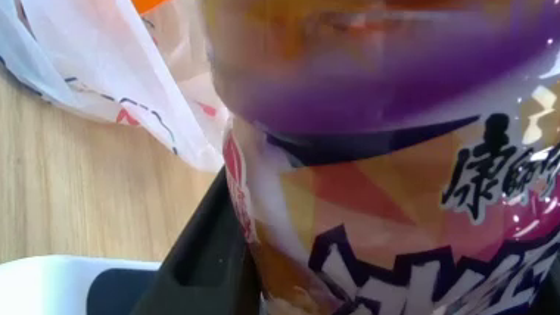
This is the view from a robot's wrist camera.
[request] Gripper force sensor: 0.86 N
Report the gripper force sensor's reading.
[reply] The gripper force sensor reads 0.86 N.
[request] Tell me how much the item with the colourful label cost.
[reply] Can't tell from the photo
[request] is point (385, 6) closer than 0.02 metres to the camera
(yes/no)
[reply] No.
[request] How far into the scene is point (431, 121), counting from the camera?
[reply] It's roughly 0.059 metres from the lens.
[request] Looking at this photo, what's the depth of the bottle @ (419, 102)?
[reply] 0.058 metres or so.
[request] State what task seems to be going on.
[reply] Picking up or moving a packaged drink
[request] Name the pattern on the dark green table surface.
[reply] The table surface isn't dark green; it's light brown with a wood grain.
